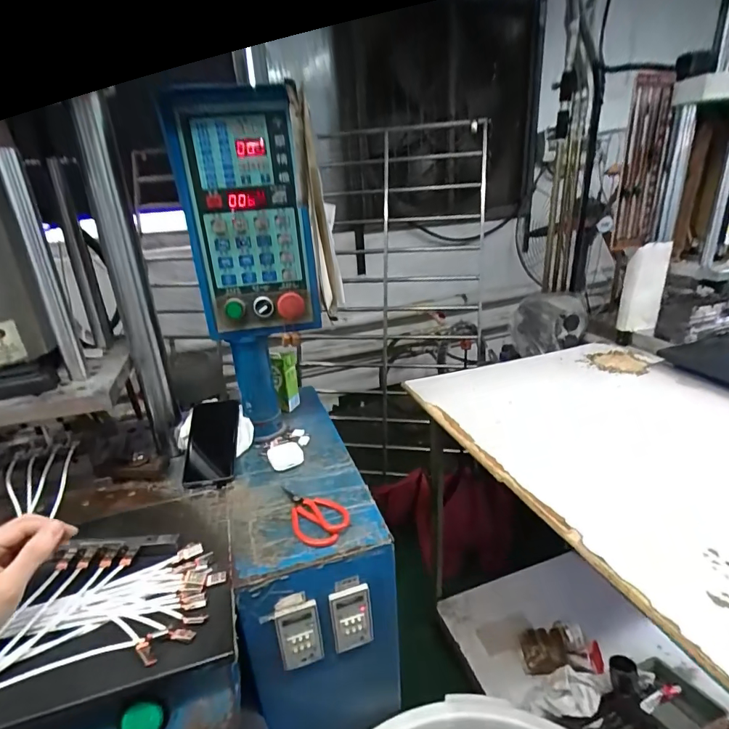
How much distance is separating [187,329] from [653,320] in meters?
1.98

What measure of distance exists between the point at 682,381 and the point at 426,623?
3.196ft

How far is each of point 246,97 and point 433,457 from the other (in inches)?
57.16

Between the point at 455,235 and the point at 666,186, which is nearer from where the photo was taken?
the point at 666,186

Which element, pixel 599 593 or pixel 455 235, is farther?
pixel 455 235

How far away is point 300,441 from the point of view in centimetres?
74.2

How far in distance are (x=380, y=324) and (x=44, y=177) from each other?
212.1 cm

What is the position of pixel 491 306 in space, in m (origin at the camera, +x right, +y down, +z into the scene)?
(0.773, -0.357, 2.676)

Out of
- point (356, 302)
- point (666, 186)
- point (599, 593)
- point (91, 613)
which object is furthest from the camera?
point (356, 302)

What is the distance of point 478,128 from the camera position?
1.55m

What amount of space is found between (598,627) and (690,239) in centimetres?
102.7

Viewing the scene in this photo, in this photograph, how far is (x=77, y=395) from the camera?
0.57m

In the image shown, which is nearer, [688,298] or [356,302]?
[688,298]

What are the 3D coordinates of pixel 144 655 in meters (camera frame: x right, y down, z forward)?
(-0.205, 0.271, 0.409)

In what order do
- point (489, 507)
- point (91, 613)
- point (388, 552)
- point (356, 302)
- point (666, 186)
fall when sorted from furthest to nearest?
point (356, 302)
point (489, 507)
point (666, 186)
point (388, 552)
point (91, 613)

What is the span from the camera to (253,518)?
0.58 meters

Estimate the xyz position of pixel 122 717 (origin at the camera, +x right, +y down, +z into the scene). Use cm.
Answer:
(-22.5, 32.7, 40.7)

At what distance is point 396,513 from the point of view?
1.68 m

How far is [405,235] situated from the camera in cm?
278.2

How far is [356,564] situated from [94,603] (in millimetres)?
279

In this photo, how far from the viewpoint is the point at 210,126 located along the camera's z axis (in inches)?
23.71

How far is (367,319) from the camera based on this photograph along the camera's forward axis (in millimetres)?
2403

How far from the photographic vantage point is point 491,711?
638mm
